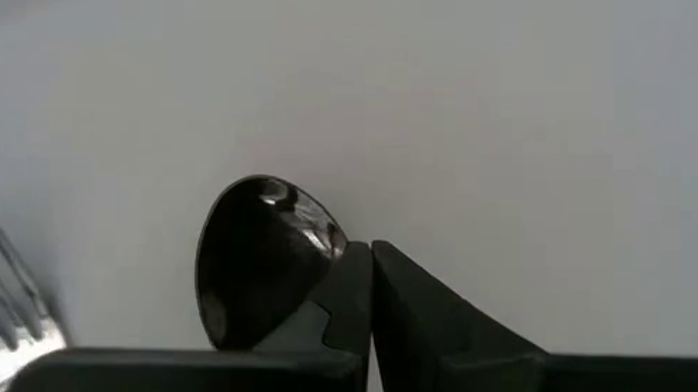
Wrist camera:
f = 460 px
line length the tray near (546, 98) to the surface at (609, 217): 3.7 cm
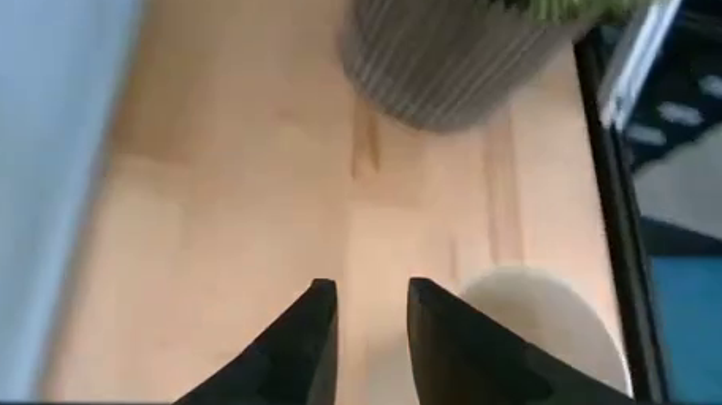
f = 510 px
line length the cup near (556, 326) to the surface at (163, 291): 18.1 cm
